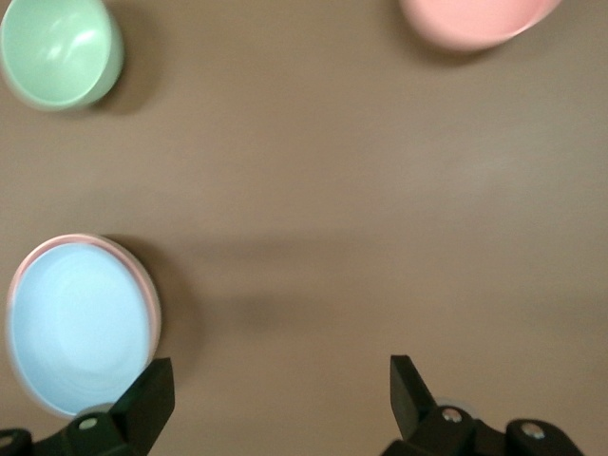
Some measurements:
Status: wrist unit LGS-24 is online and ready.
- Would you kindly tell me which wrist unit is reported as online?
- The wrist unit reported as online is LGS-24.
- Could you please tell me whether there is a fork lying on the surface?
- No, there is no fork in view.
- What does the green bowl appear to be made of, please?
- Smooth, glossy plastic or ceramic
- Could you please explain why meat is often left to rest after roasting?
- Resting lets the juices settle back through the meat, so it stays moist when carved.
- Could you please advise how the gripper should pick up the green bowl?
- Gently, by its rim
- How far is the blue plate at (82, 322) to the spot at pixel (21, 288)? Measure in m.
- 0.076m
